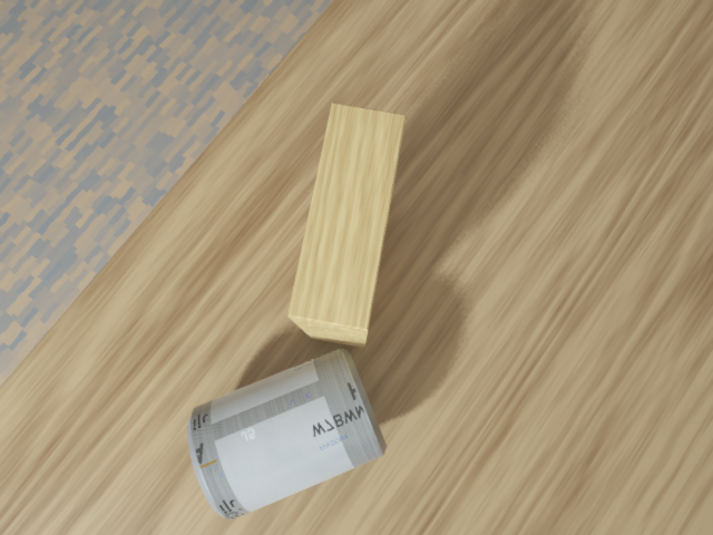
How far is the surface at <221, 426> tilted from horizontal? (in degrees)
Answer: 31 degrees
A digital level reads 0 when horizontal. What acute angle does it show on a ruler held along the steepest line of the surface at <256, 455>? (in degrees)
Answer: 7 degrees
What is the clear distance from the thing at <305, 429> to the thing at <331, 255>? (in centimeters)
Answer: 0.5 cm
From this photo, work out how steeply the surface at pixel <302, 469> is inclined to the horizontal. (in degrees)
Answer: 39 degrees
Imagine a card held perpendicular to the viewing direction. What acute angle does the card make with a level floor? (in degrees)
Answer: 12 degrees
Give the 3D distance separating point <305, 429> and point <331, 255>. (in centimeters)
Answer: 11.5 cm
